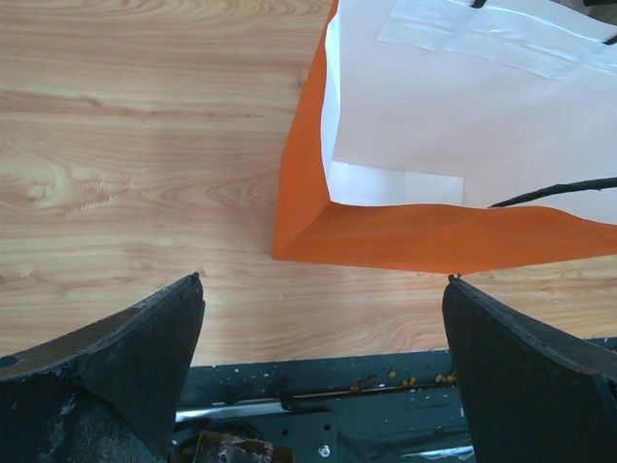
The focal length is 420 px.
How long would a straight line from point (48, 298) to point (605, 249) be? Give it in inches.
17.4 inches
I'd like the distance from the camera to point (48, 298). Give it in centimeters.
38.4 centimeters
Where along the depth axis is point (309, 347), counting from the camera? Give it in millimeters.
414 millimeters
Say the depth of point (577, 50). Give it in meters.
0.218 meters
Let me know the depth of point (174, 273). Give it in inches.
15.9 inches
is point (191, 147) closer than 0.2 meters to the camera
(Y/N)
N
